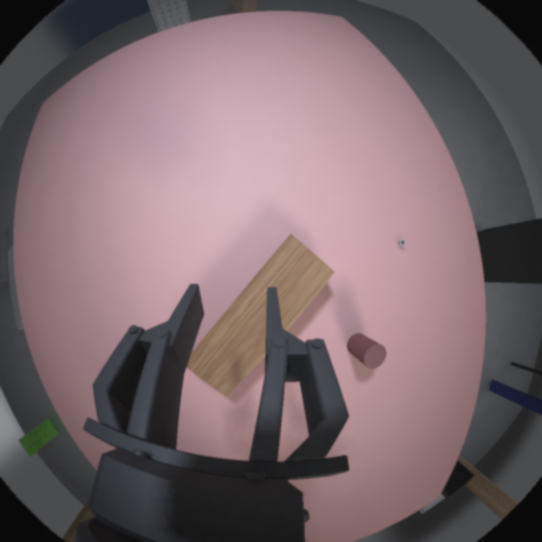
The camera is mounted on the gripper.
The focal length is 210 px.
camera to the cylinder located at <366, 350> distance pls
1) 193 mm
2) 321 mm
1
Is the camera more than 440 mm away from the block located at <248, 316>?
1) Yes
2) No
2
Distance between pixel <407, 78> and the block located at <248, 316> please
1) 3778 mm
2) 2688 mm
2
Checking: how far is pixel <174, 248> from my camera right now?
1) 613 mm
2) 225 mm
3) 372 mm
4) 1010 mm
2
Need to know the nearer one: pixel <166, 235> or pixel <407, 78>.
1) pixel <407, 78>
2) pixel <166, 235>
2
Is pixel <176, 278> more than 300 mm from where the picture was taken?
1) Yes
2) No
2
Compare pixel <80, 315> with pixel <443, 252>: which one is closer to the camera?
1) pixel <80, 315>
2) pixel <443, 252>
1
